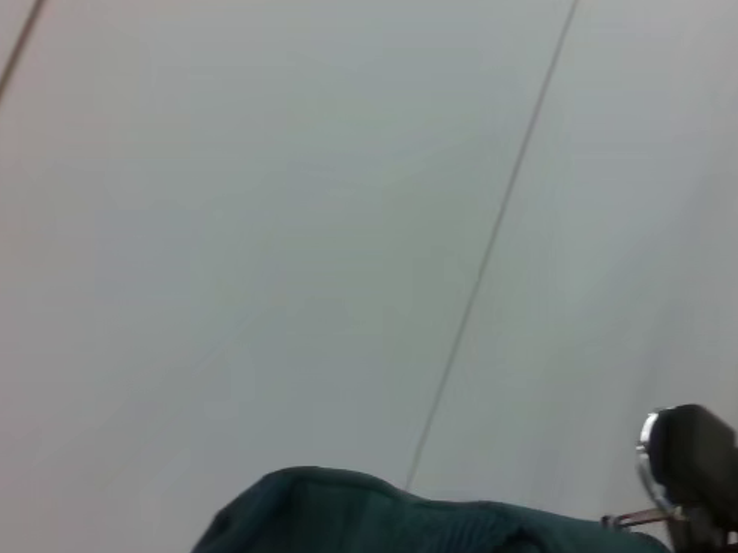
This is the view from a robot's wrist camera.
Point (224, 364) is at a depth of 50cm.
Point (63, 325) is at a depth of 42cm.
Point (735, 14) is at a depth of 93cm.
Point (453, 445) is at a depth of 68cm.
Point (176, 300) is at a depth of 47cm.
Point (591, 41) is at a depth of 74cm.
